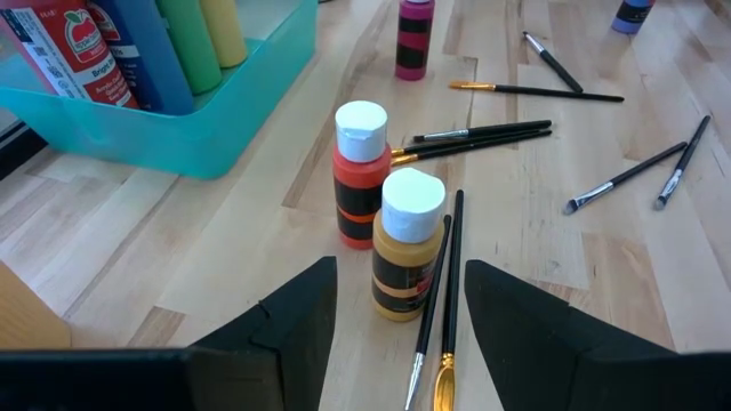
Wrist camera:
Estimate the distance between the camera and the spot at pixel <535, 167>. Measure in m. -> I'd estimate 0.299 m.
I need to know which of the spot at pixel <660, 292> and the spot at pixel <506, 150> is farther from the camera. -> My answer is the spot at pixel <506, 150>.
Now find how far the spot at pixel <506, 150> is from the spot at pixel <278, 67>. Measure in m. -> Around 0.221 m, point to point.
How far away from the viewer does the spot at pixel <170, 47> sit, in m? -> 0.311 m, roughly.
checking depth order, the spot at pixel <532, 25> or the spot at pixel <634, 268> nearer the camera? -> The spot at pixel <634, 268>, by the look of it.
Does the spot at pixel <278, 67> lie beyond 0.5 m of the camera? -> No
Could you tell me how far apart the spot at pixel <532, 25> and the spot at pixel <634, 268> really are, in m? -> About 0.350 m, straight-line.
